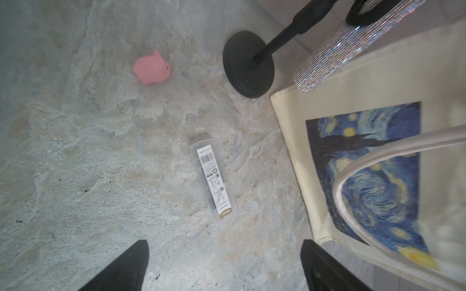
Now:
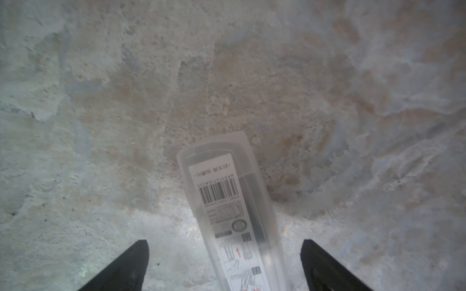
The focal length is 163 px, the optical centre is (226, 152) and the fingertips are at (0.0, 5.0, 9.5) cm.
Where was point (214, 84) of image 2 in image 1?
[198, 123]
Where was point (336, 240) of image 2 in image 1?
[244, 179]
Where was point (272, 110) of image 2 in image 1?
[218, 132]
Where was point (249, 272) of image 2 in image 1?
[219, 190]
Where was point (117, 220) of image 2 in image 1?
[155, 184]
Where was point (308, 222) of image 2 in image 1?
[234, 173]
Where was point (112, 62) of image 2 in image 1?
[158, 112]
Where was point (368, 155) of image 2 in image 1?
[247, 146]
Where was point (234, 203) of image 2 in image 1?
[212, 162]
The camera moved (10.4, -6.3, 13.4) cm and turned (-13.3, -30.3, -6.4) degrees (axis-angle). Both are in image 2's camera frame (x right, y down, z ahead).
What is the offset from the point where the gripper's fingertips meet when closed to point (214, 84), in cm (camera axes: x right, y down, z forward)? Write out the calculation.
Match in image 1: (198, 123)
Lens distortion: small
With the camera's turn undone = (198, 123) rotated by (13.3, 30.3, 6.4) degrees = (295, 79)
Disparity in x = 295 - 214 = 81 px
Pixels from centre = 295 - 226 = 69 px
Depth = (focal length * move right - pixels from centre * move ahead) / disparity = (163 * 10.4 - 69 * 13.4) / 81 = (1695.2 - 924.6) / 81 = 770.6 / 81 = 9.5 cm
Right of the camera: about -0.7 cm
Down from the camera: about -3.8 cm
Offset = (right, down, depth) - fingertips = (-0.7, -3.8, 9.5) - (0.0, 5.0, 9.5) = (-0.7, -8.8, 0.0) cm
Between the fingers? no
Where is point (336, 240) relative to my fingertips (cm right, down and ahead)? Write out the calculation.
Match in image 1: (244, 179)
Lens distortion: small
With the camera's turn undone = (244, 179) rotated by (13.3, 30.3, 6.4) degrees = (344, 150)
Disparity in y = 150 - 240 = -90 px
Pixels from centre = 150 - 152 = -2 px
Depth = (focal length * move down - pixels from centre * move ahead) / disparity = (163 * (-6.3) - (-2) * 13.4) / (-90) = (-1026.9 - (-26.8)) / (-90) = -1000.1 / (-90) = 11.1 cm
Right of the camera: about 7.6 cm
Down from the camera: about 5.6 cm
Offset = (right, down, depth) - fingertips = (7.6, 5.6, 11.1) - (0.0, 5.0, 9.5) = (7.6, 0.6, 1.6) cm
Between the fingers? no
